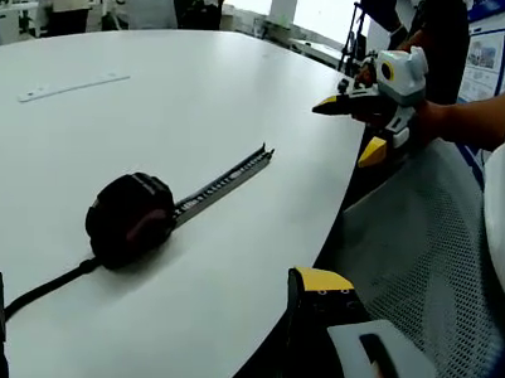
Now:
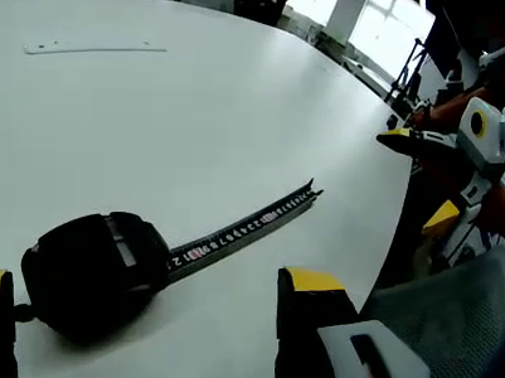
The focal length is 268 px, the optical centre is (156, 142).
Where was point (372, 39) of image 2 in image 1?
[315, 15]
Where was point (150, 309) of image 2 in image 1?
[170, 244]
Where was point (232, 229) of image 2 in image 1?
[210, 186]
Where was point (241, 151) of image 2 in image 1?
[206, 137]
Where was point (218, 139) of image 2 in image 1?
[186, 132]
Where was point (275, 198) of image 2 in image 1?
[238, 161]
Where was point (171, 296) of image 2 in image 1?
[182, 234]
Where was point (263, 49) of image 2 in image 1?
[213, 53]
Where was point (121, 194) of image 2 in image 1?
hidden
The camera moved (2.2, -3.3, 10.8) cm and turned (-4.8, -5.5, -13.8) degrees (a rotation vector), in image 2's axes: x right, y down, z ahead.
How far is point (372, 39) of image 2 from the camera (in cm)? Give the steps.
In image 1: (315, 15)
Lens distortion: too large to triangulate
Depth ≈ 354.0 cm
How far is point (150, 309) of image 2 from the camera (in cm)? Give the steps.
In image 1: (170, 244)
Lens distortion: too large to triangulate
Depth ≈ 17.0 cm
